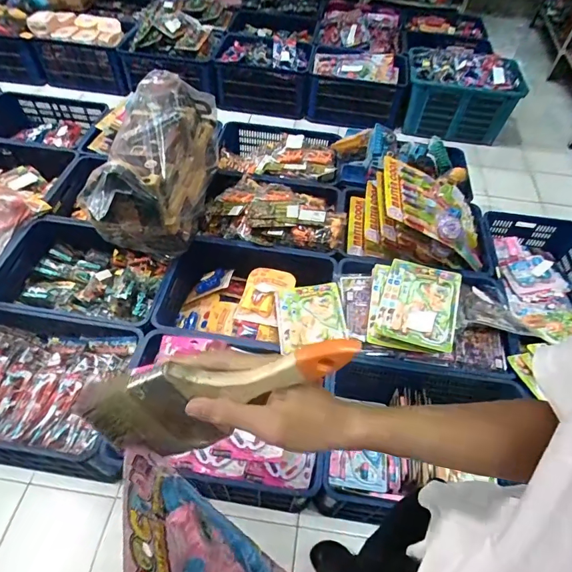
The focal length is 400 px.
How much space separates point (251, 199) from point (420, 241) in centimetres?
72.2

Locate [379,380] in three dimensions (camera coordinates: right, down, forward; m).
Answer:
(0.319, 0.324, 1.380)

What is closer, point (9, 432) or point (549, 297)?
point (9, 432)

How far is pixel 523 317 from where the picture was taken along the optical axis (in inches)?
57.93

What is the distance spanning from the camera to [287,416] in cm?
31.1

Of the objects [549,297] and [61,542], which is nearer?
[61,542]

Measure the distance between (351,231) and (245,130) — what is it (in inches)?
35.47

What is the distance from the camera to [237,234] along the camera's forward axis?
1.639 meters

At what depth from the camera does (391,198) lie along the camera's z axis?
1555 mm

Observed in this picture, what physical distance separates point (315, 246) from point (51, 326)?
101.1 cm

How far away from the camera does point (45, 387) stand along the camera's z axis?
1.317 metres

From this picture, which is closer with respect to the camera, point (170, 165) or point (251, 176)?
point (170, 165)

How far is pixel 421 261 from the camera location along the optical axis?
1598 mm

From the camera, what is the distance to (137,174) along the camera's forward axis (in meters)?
1.270

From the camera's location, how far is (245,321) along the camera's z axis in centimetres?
145.2

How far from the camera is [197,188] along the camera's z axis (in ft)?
5.250

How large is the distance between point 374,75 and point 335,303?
72.12 inches

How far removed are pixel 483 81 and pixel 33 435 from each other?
282.2 centimetres

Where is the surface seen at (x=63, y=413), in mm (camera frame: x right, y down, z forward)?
(-718, 409, 1294)

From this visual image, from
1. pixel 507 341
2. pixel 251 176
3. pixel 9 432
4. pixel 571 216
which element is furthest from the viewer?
pixel 571 216

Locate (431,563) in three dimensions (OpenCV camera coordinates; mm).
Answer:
(157, 299, 433)

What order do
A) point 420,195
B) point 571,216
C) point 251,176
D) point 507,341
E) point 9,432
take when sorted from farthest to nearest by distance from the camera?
point 571,216 → point 251,176 → point 420,195 → point 507,341 → point 9,432

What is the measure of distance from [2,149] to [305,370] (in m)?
2.442
